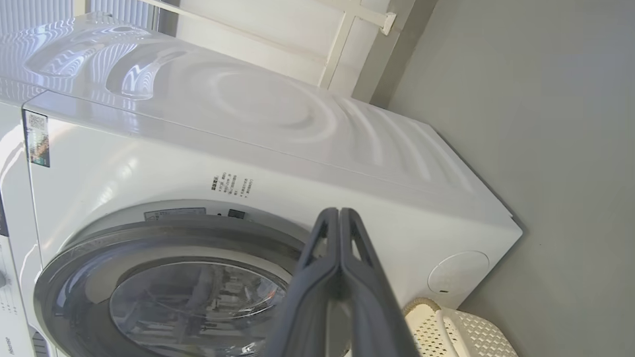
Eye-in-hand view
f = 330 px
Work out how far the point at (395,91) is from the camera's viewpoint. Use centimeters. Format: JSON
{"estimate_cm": 109.7}
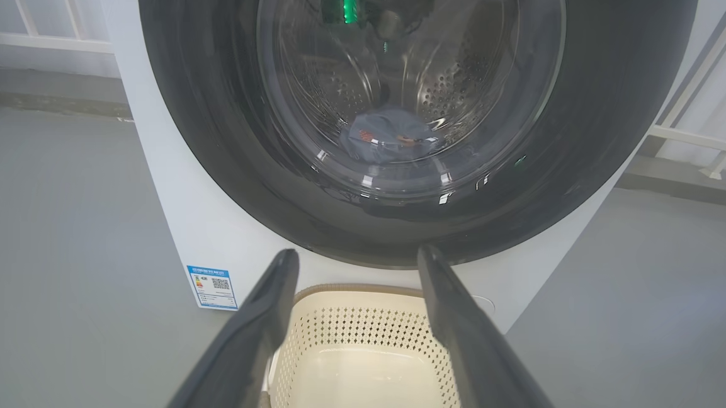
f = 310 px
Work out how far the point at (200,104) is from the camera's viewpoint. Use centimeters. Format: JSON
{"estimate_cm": 32.1}
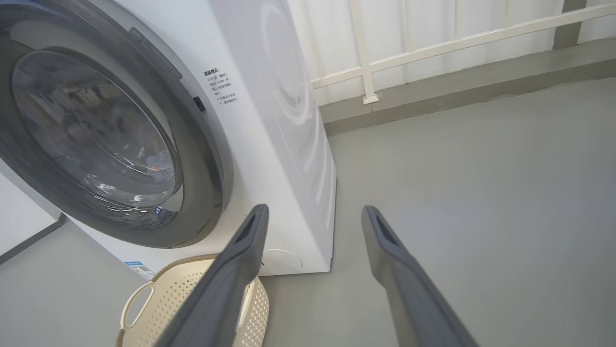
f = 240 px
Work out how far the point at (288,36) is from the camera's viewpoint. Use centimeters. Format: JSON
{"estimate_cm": 51.3}
